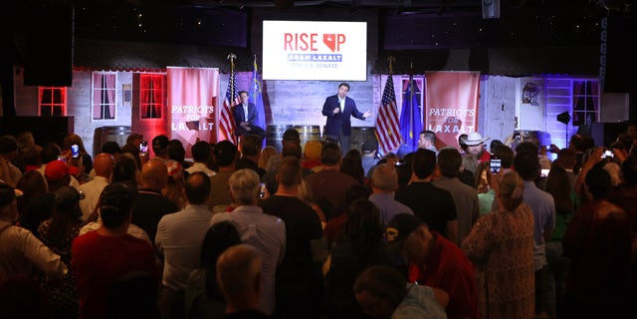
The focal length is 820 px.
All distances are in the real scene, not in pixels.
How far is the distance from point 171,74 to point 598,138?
8220 mm

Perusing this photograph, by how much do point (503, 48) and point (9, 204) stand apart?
1411 centimetres

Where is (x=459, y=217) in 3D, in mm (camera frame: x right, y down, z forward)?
(1005, 415, 5859)

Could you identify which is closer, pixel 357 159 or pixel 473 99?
pixel 357 159

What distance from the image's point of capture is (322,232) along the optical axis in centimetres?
489

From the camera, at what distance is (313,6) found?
17438 mm

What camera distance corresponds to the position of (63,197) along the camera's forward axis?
15.8 feet

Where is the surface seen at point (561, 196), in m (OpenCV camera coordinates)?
(1.83, 0.28, 6.18)

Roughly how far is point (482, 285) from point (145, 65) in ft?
42.1

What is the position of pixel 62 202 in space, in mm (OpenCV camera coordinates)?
(-1507, 255, 4828)

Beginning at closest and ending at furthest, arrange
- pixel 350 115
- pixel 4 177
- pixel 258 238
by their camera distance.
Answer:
pixel 258 238, pixel 4 177, pixel 350 115

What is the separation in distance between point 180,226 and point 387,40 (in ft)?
44.2

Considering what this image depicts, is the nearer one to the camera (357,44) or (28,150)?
(28,150)

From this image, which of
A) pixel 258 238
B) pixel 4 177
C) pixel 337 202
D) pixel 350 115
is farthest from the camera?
pixel 350 115

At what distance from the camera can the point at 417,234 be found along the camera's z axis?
3.77 metres

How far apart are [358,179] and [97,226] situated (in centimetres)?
261

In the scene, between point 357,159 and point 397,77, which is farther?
point 397,77

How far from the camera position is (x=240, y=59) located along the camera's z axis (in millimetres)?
17219

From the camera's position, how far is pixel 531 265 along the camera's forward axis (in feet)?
16.1

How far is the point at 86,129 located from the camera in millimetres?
17094

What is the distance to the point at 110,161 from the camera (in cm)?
630

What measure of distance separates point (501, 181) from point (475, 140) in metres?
4.53

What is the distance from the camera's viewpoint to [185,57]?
16.9 m
